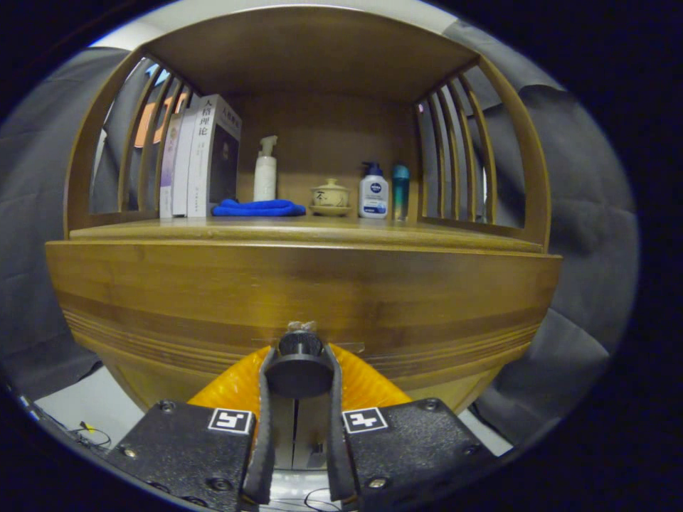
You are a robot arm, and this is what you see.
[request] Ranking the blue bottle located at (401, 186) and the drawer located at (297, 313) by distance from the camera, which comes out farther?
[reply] The blue bottle is the farther one.
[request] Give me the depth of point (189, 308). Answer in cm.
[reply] Close to 13.1 centimetres.
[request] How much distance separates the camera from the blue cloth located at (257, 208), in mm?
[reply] Roughly 346 millimetres from the viewpoint.
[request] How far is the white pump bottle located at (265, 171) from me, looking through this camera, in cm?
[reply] I'd say 42.6 centimetres.
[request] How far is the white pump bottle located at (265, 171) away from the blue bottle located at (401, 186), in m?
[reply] Approximately 0.304 metres.
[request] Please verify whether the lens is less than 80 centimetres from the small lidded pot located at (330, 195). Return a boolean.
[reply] true
